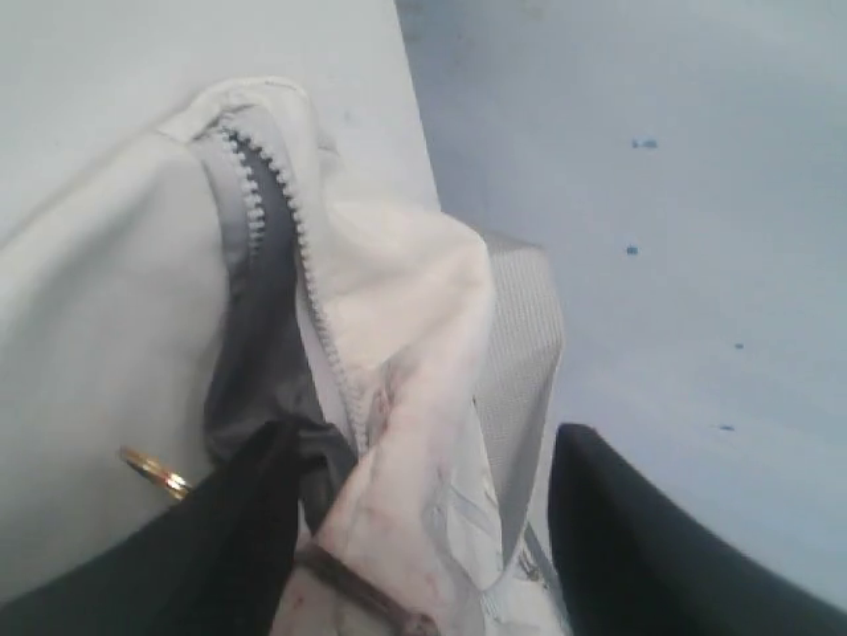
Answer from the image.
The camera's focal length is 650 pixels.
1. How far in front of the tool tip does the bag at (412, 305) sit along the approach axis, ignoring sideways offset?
76 mm.
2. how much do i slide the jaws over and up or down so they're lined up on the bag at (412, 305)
Left by 4 mm / up by 0 mm.
